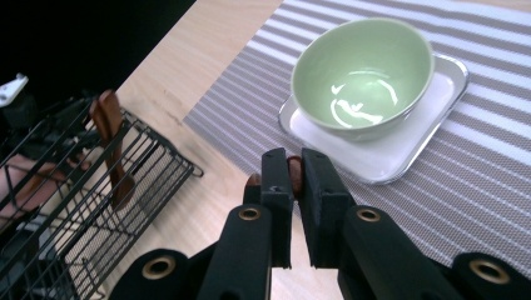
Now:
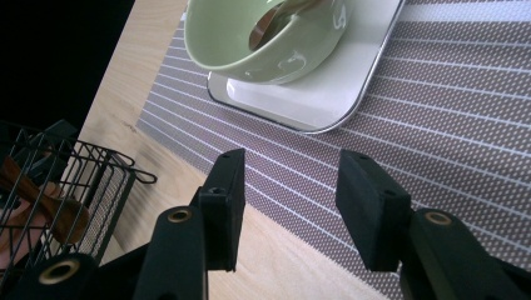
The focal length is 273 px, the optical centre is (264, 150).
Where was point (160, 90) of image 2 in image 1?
[216, 98]
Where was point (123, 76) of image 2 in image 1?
[170, 69]
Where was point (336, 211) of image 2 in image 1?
hidden
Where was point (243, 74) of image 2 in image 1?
[339, 132]
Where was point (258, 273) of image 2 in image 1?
[298, 268]
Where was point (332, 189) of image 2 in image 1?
hidden
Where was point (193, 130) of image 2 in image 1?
[249, 144]
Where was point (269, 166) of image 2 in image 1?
hidden
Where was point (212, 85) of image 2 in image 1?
[283, 118]
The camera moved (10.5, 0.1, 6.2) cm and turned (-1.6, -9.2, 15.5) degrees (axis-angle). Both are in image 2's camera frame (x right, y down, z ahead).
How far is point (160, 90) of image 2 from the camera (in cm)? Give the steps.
Same point in image 1: (216, 98)
Lens distortion: small
Without the rotation = (216, 98) rotated by (1.6, 9.2, -15.5) degrees = (247, 100)
Shift in x = 247 - 160 = 87 px
Pixels from centre = 247 - 264 = -17 px
Depth = (focal length × move right - pixels from centre × move ahead) / shift = (273 × 10.5 - (-17) × 6.2) / 87 = (2866.5 - (-105.4)) / 87 = 2971.9 / 87 = 34.2 cm
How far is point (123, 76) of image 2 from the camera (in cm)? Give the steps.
Same point in image 1: (170, 69)
Lens distortion: small
Without the rotation = (170, 69) rotated by (1.6, 9.2, -15.5) degrees = (198, 86)
Shift in x = 198 - 123 = 75 px
Pixels from centre = 198 - 264 = -66 px
Depth = (focal length × move right - pixels from centre × move ahead) / shift = (273 × 10.5 - (-66) × 6.2) / 75 = (2866.5 - (-409.2)) / 75 = 3275.7 / 75 = 43.7 cm
